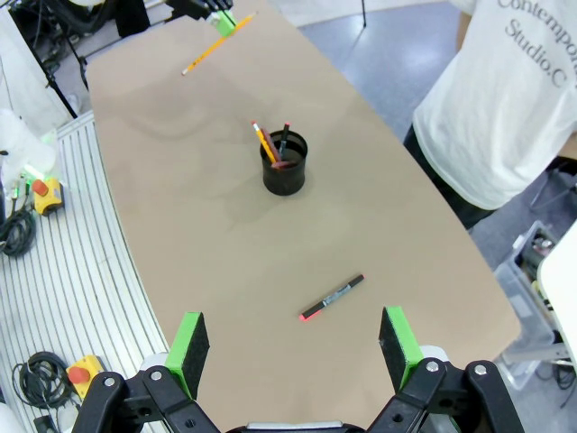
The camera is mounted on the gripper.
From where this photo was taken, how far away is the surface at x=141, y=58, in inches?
30.8 inches
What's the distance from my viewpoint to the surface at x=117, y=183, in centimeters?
63.7 centimeters
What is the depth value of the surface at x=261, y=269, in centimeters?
57.3 centimeters
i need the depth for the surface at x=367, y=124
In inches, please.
27.2 inches
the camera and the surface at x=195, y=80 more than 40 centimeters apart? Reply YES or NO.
YES
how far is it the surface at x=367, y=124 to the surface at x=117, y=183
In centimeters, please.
56.1 centimeters
